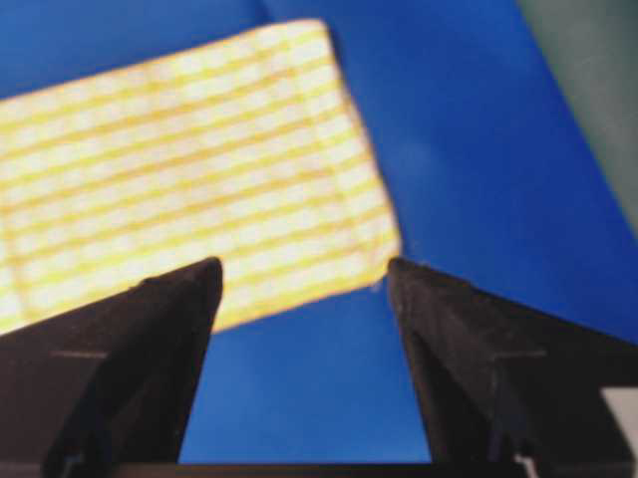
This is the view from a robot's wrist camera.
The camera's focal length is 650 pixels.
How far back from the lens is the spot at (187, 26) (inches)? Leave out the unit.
13.1

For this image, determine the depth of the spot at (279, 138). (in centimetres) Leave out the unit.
31.6

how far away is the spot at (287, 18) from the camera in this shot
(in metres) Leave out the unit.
0.336

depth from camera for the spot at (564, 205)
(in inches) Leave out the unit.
12.4

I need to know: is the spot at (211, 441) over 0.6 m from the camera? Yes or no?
no

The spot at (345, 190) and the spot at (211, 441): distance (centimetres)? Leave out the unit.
13.0

